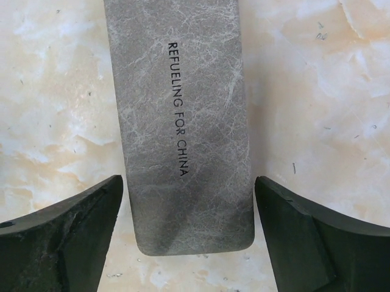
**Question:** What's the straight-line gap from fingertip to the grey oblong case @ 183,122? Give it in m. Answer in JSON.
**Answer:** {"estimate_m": 0.04}

